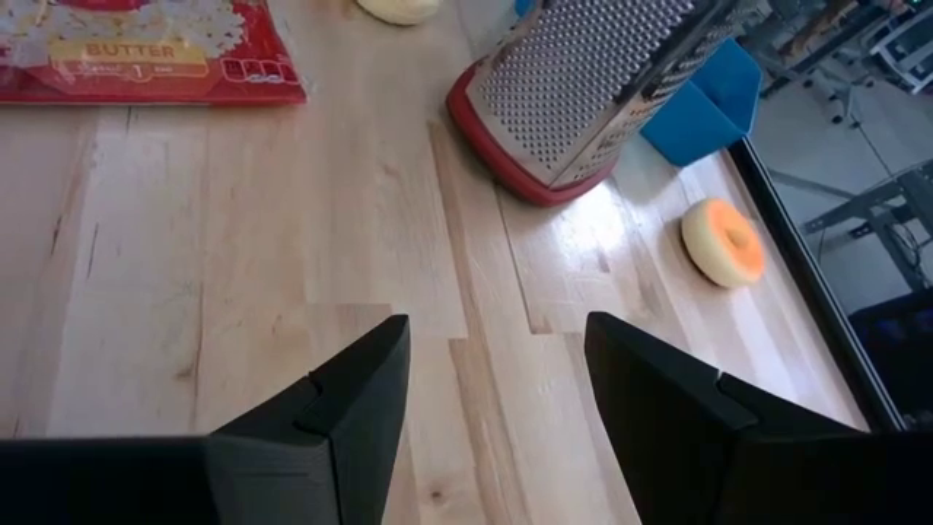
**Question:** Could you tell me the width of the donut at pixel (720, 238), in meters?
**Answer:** 0.081

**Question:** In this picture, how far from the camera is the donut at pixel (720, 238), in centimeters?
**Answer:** 39.7

